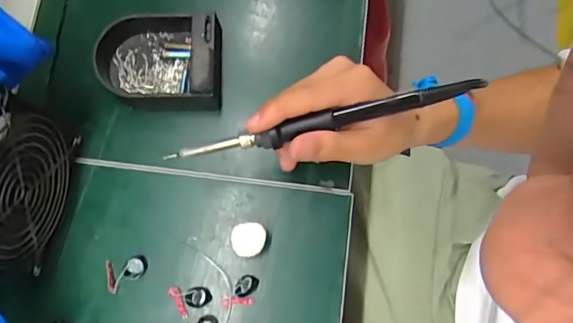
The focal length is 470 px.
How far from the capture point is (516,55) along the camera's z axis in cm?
114.1

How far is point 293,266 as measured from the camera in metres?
0.384

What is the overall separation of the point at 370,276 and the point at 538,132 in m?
0.247

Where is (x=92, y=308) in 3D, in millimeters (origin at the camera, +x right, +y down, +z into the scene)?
(-153, 116, 372)

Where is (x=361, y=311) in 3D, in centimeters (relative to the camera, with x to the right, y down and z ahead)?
(9.1, 18.3, 57.8)

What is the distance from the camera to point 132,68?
0.407 m

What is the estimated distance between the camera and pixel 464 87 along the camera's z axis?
0.322m

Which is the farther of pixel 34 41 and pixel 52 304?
pixel 52 304

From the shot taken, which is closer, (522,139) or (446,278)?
(522,139)

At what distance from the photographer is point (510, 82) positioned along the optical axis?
0.458m

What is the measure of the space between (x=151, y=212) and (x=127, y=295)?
0.219ft

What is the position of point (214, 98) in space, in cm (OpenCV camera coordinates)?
(-5.9, -5.1, 38.6)

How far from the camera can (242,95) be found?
0.496m

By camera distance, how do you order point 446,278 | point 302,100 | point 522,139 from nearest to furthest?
point 302,100, point 522,139, point 446,278

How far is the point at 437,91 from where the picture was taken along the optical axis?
0.320 metres

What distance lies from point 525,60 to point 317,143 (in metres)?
1.024

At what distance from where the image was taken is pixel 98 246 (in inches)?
15.09

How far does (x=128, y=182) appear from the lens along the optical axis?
38.9cm

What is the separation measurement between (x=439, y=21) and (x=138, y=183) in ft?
2.998

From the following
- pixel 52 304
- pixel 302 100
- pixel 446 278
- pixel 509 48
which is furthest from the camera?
pixel 509 48

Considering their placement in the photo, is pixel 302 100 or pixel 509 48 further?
pixel 509 48

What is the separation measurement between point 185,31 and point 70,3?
4.43 inches

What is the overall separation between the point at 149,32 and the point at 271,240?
21.1 centimetres
